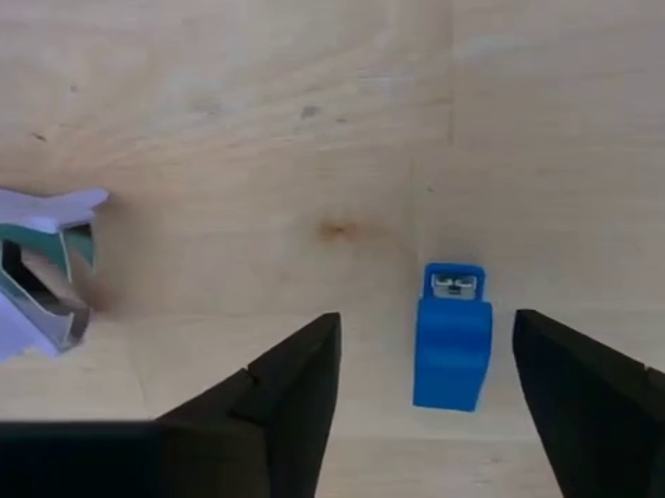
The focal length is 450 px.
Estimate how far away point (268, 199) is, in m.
0.12
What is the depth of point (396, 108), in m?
0.11
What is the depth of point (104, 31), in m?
0.11
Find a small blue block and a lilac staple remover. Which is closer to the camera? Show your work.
Small blue block: pixel (453, 356), depth ~ 10.4 cm
Lilac staple remover: pixel (21, 266), depth ~ 12.6 cm
Depths: 10.4 < 12.6
Closer: small blue block
